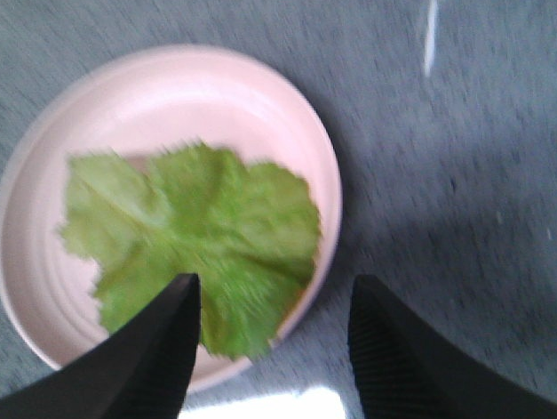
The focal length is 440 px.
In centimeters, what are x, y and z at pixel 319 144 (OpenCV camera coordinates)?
(2.1, -3.4, 23.1)

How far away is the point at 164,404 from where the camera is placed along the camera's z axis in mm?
87

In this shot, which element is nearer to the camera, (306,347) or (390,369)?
(390,369)

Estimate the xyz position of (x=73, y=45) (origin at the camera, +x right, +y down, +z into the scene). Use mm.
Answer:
(-144, -115, 308)

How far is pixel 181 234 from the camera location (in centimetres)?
24.6

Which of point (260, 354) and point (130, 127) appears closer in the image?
point (260, 354)

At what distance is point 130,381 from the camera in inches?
2.74

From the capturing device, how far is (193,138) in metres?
0.27

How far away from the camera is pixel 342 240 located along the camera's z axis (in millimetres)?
241

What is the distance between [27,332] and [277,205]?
0.15 meters

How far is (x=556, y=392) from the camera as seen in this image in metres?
0.20

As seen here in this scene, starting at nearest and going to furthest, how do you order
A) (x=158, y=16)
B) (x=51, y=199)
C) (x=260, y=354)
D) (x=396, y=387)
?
1. (x=396, y=387)
2. (x=260, y=354)
3. (x=51, y=199)
4. (x=158, y=16)

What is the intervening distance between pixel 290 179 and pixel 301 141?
2.1 centimetres

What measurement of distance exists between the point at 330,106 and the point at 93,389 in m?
0.21

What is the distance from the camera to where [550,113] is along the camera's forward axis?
234mm

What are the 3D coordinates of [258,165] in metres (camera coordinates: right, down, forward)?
(-0.011, -0.025, 0.252)

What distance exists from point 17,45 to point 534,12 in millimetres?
342

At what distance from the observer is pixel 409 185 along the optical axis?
0.24 metres

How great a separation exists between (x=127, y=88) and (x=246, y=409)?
196 millimetres

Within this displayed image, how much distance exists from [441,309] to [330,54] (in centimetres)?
15.5

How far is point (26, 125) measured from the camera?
301mm

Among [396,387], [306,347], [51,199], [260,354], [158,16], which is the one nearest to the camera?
[396,387]

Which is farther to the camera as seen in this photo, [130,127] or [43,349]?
[130,127]
